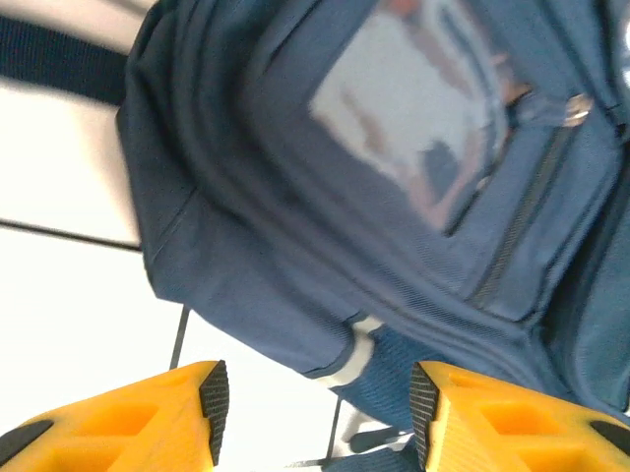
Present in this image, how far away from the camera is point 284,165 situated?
0.464 feet

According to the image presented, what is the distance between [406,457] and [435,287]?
0.436ft

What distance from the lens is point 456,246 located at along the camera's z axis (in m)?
0.175

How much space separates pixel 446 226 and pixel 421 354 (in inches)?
2.41

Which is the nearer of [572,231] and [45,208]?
[45,208]

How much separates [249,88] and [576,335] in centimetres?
19.1

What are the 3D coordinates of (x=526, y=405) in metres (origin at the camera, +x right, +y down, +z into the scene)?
(0.039, 0.030, 0.070)

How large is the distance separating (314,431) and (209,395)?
162 mm

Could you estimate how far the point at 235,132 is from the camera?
0.461ft

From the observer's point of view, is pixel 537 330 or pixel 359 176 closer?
pixel 359 176

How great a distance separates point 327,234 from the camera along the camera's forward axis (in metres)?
0.151

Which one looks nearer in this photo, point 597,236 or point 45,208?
point 45,208

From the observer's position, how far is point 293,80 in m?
0.136

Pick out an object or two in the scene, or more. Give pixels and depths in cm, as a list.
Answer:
- backpack (394, 197): 15.8 cm

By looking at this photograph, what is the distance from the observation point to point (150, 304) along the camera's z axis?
171 millimetres

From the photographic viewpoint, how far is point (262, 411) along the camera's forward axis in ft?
0.661

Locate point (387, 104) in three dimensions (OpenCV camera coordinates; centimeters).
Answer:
(2.9, -5.3, 15.4)

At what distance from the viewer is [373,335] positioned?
17.9cm
